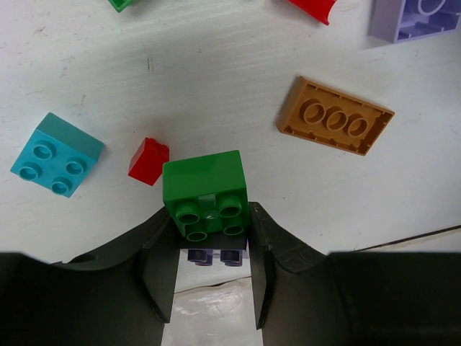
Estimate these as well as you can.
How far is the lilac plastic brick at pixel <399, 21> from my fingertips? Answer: 123mm
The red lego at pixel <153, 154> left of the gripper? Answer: yes
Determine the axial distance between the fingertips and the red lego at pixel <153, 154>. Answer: 26mm
